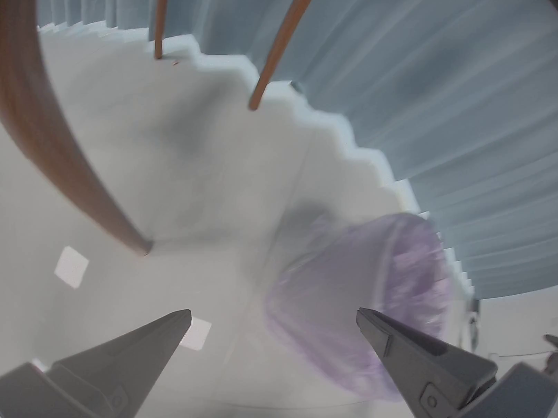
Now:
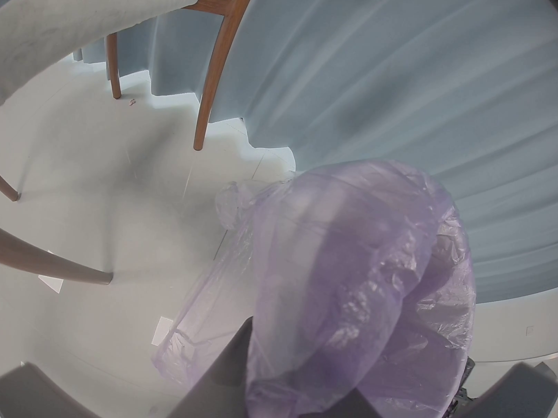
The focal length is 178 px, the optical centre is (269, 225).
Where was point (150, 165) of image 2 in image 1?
[202, 120]
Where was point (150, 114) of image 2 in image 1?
[195, 74]
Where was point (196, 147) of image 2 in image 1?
[251, 107]
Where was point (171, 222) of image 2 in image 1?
[230, 181]
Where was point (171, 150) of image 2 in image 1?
[224, 108]
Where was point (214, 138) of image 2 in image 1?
[268, 100]
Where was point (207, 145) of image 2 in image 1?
[262, 106]
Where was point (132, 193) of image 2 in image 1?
[181, 147]
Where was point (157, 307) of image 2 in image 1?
[212, 285]
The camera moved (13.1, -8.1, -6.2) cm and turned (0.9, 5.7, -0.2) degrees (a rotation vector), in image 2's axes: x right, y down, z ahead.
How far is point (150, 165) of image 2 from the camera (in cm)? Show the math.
In image 1: (202, 120)
Lens distortion: too large to triangulate
Estimated depth ≈ 42.1 cm
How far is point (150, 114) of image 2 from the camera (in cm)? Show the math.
In image 1: (195, 74)
Lens distortion: too large to triangulate
Estimated depth ≈ 44.2 cm
